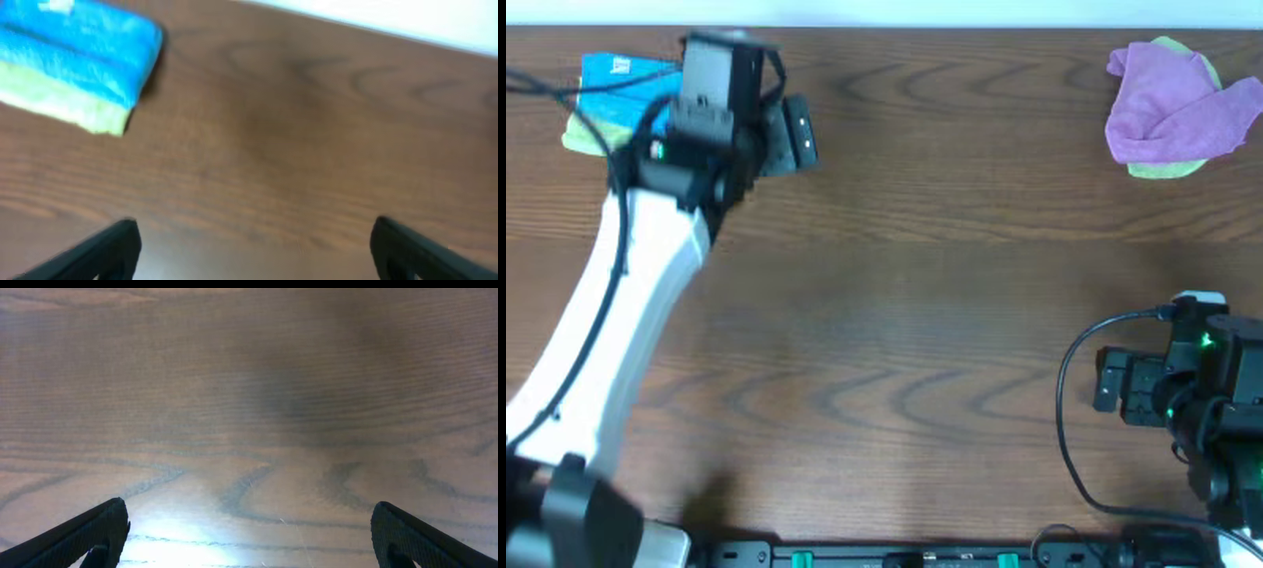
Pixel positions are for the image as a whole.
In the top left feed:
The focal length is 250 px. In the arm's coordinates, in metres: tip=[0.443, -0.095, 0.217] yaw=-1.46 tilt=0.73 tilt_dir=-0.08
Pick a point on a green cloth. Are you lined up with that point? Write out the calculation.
Green cloth: pixel (70, 105)
Spot straight below the gripper: (218, 214)
Error right in the image ≈ -0.174 m
Error up in the image ≈ 0.118 m
Image right, in the arm's axes = (cos(yaw), sin(yaw)) = (cos(-1.46), sin(-1.46)) = (0.111, -0.994)
Image up, in the arm's axes = (-sin(yaw), cos(yaw)) = (0.994, 0.111)
Move = error right · image right + error up · image up = -0.174 · (0.111, -0.994) + 0.118 · (0.994, 0.111) = (0.098, 0.186) m
Target = tip + move = (0.443, -0.095) + (0.098, 0.186) = (0.541, 0.091) m
Length of the move = √(0.098² + 0.186²) = 0.210 m
Lined up (within 0.02 m)? 0.210 ≥ 0.02, so no
